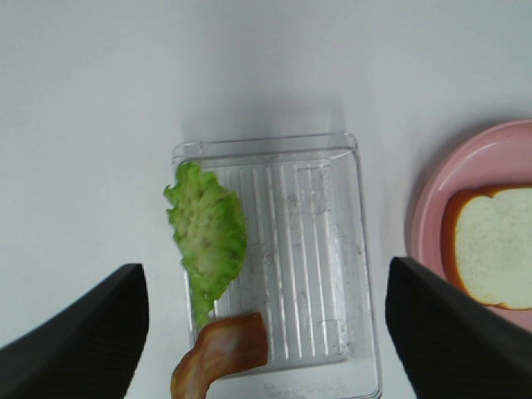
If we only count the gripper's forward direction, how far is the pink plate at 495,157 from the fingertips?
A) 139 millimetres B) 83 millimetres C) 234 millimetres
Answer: C
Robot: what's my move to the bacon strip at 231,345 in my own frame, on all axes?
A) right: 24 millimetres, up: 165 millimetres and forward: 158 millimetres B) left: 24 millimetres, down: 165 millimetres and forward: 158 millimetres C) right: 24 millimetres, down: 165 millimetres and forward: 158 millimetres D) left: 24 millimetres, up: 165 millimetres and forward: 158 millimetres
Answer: B
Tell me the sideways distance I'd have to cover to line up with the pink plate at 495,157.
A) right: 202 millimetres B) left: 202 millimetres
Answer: A
